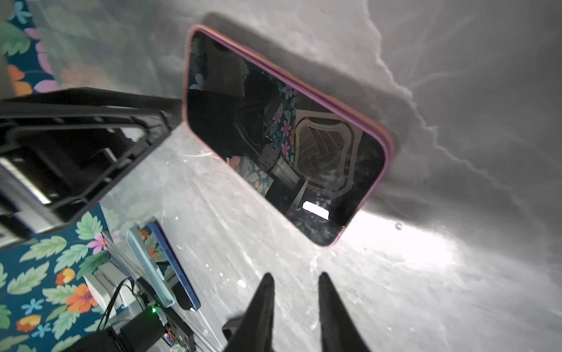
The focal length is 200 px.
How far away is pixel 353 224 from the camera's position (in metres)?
0.12

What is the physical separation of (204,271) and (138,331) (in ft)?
0.83

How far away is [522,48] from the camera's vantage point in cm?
6.6

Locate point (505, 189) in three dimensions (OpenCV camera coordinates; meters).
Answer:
(0.085, 0.007, 0.078)

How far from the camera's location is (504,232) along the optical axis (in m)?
0.08

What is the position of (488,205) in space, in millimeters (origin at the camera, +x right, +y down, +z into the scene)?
(82, 14, 83)

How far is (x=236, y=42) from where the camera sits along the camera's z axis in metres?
0.12

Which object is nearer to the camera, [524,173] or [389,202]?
[524,173]

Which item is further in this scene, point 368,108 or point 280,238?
point 280,238

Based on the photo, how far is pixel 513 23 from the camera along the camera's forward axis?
0.07 metres

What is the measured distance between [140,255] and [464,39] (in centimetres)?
50.4

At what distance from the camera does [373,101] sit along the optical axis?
0.309ft

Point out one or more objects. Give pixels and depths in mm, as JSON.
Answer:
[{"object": "case", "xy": [391, 146], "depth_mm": 95}, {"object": "phone", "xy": [274, 137], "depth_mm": 118}]

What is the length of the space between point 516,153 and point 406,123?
0.126ft

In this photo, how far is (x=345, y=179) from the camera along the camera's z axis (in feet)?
0.33

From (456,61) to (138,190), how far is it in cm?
39.0

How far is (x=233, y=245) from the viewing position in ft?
0.66

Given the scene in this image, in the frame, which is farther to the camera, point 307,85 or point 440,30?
point 307,85
